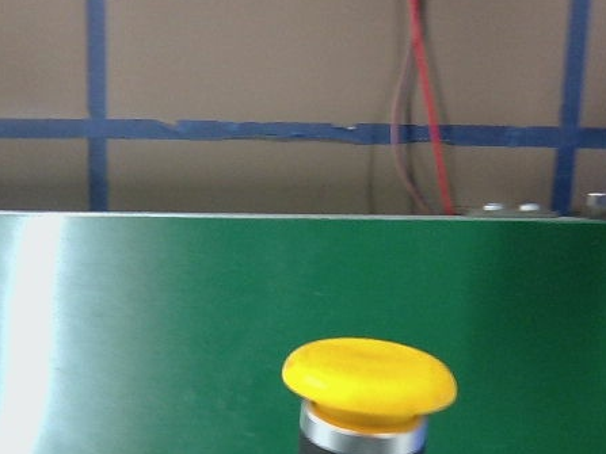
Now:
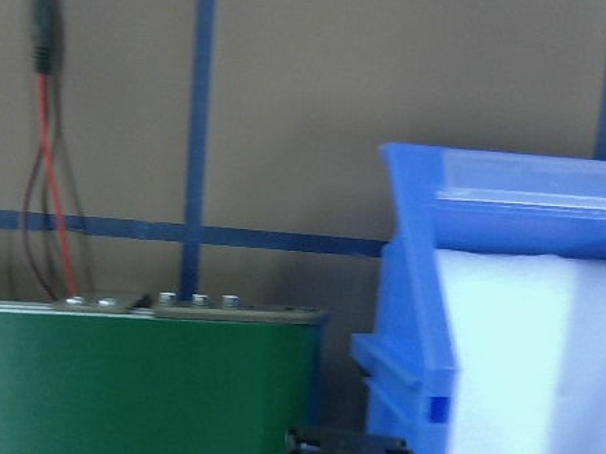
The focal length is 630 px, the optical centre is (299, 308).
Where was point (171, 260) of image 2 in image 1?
[543, 168]
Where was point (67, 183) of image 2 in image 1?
[432, 90]
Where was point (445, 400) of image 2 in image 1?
out of view
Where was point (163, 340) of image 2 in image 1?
[599, 245]
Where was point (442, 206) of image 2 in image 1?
out of view
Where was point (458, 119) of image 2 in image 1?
out of view
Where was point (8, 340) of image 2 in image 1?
[428, 250]
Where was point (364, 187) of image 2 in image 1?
out of view
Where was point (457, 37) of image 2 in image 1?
out of view
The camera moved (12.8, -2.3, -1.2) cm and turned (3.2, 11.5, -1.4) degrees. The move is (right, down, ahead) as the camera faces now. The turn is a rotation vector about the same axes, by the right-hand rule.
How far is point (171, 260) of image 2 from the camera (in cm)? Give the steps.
Same point in image 1: (543, 168)
Lens distortion: small
Corrected for the turn = (543, 168) rotated by (-3.2, -11.5, 1.4) degrees = (407, 215)
Parallax in x = 407 - 171 = 236 px
Pixels from centre = 407 - 299 = 108 px
Depth = (focal length × move right - pixels from centre × move ahead) / parallax = (630 × 12.8 - 108 × (-1.2)) / 236 = (8064 - (-129.6)) / 236 = 8193.6 / 236 = 34.7 cm
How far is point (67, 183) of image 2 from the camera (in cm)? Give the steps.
Same point in image 1: (432, 90)
Lens distortion: small
Corrected for the turn = (432, 90) rotated by (-3.2, -11.5, 1.4) degrees = (307, 135)
Parallax in x = 307 - 67 = 240 px
Pixels from centre = 307 - 299 = 8 px
Depth = (focal length × move right - pixels from centre × move ahead) / parallax = (630 × 12.8 - 8 × (-1.2)) / 240 = (8064 - (-9.6)) / 240 = 8073.6 / 240 = 33.6 cm
